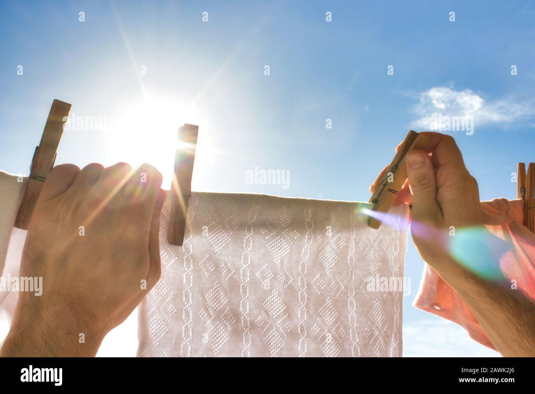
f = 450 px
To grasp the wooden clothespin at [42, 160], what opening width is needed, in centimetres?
1.2 centimetres
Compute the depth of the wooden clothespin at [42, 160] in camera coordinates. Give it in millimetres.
246 millimetres
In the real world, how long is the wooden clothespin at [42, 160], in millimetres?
73 millimetres
